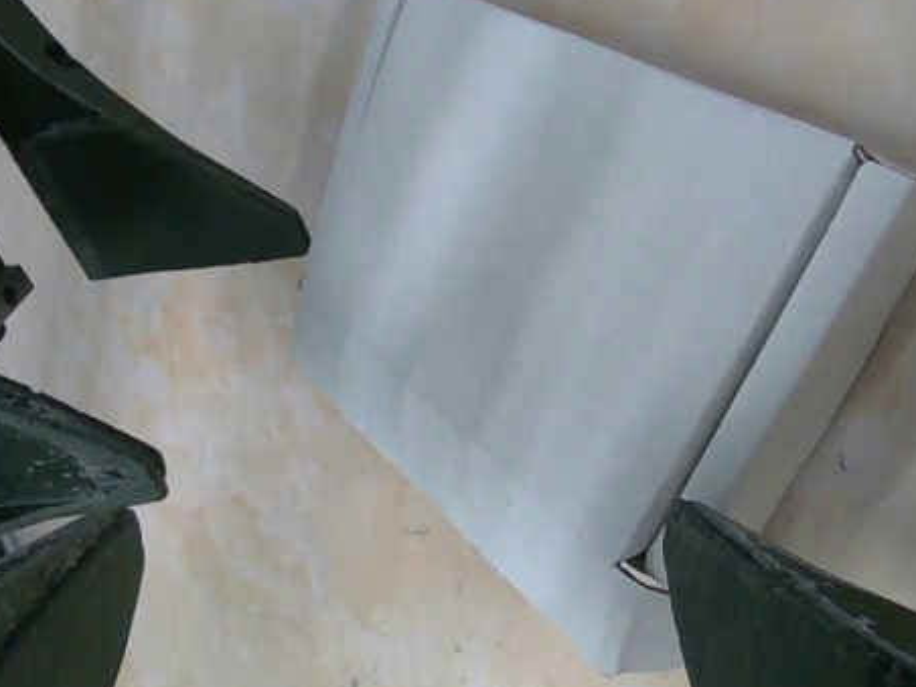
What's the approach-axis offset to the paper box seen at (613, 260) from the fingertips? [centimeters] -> 4.1
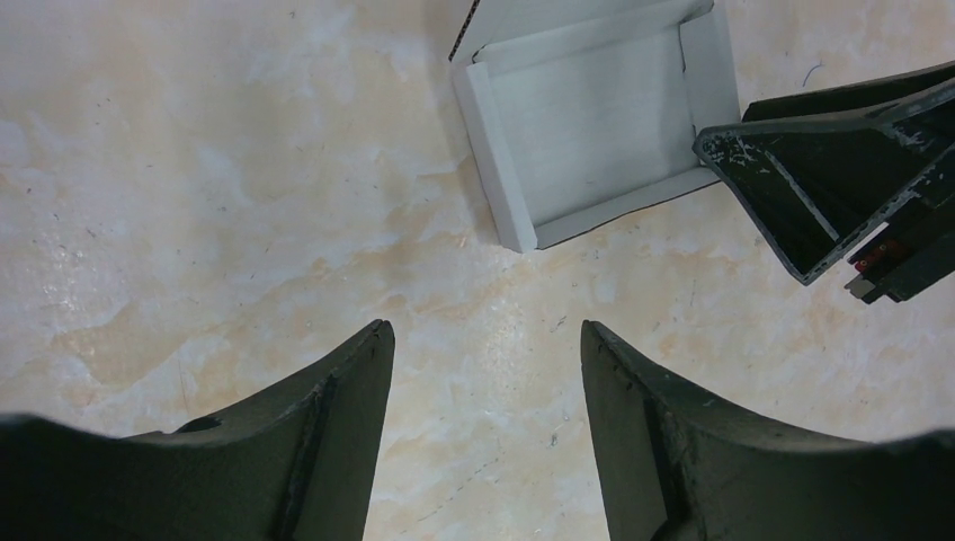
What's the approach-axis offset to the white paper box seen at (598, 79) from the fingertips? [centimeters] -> 14.3
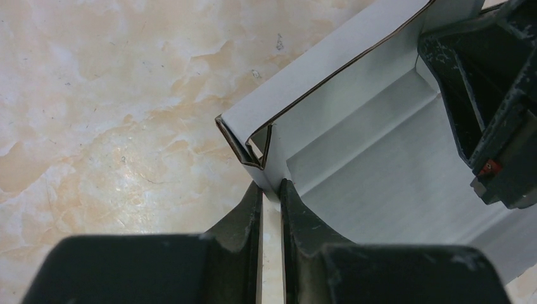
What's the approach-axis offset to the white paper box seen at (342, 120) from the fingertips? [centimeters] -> 5.1
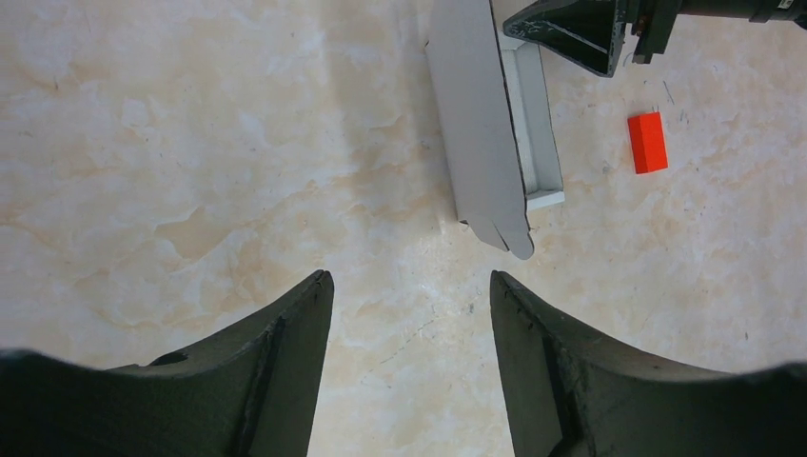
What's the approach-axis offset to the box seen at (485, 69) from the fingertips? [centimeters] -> 9.3
